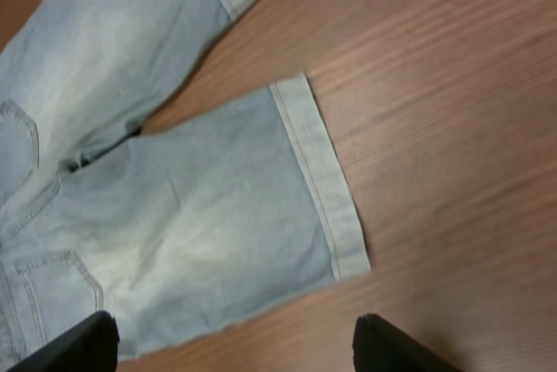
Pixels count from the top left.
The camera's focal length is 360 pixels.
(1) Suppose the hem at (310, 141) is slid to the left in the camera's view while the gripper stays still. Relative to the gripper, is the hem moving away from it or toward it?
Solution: Toward it.
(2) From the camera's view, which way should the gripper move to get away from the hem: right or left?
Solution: Left.
